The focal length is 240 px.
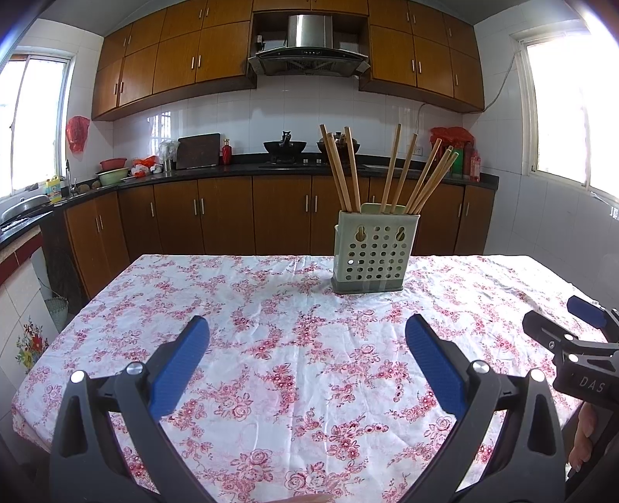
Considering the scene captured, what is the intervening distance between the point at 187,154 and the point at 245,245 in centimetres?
104.8

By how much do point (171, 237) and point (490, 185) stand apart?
2535 millimetres

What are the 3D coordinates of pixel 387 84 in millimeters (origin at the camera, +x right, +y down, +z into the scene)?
(604, -1292, 1445)

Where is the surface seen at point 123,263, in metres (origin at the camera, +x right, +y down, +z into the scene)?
(-1.507, 0.093, 1.499)

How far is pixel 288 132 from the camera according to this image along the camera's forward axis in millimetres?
1447

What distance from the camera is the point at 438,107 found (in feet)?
5.750

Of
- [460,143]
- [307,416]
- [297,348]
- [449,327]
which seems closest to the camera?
[307,416]

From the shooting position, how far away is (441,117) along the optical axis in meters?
1.794

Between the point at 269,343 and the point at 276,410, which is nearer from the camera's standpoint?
the point at 276,410

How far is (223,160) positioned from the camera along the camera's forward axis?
1827 mm

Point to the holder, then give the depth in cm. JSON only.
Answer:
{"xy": [373, 253], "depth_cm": 37.8}

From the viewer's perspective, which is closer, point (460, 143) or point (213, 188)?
point (213, 188)

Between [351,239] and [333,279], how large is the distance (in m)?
0.093

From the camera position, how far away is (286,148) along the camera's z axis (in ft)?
5.006

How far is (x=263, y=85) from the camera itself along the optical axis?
1.660 metres

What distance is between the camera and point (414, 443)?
15.1cm

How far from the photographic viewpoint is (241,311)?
34.3 centimetres

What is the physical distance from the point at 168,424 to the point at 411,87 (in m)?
2.137

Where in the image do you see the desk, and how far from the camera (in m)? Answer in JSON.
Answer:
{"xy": [270, 348], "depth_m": 0.277}

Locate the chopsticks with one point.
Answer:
[390, 173]
